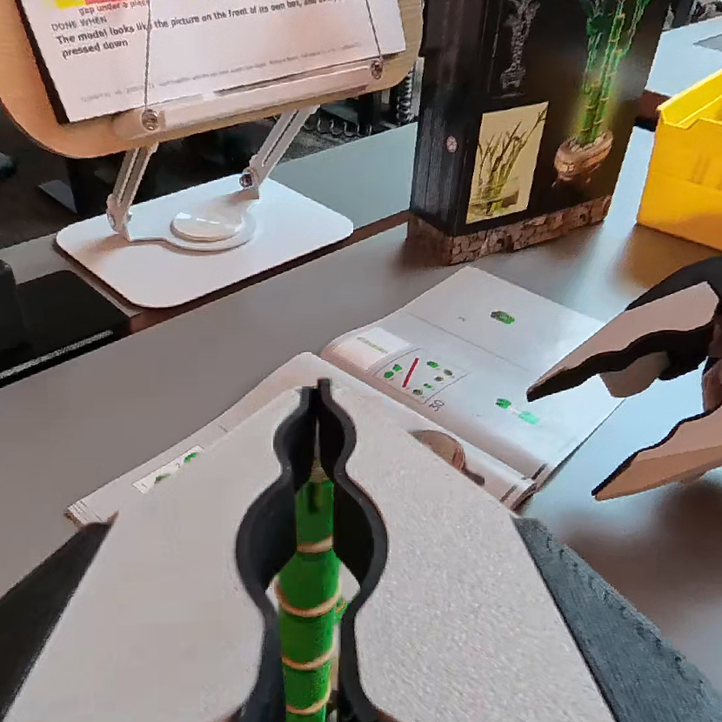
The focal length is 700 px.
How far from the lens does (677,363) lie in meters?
0.388

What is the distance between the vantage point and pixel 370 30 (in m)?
0.563

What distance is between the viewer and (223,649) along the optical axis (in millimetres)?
73

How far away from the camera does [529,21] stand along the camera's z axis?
1.757 ft

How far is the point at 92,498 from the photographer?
0.372m

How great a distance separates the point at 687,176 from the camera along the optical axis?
2.142 ft
